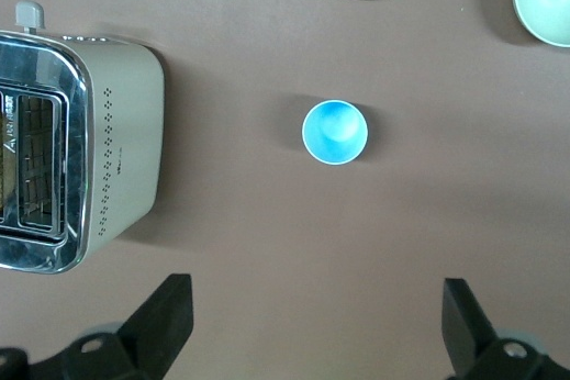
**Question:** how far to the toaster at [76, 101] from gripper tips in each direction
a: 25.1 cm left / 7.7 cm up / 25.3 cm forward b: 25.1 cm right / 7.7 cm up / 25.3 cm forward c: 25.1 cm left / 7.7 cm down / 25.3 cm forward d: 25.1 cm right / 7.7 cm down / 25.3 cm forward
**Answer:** a

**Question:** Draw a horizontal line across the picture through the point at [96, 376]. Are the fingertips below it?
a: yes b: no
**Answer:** b

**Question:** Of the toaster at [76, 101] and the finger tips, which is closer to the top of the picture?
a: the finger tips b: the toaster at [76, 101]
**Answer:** b

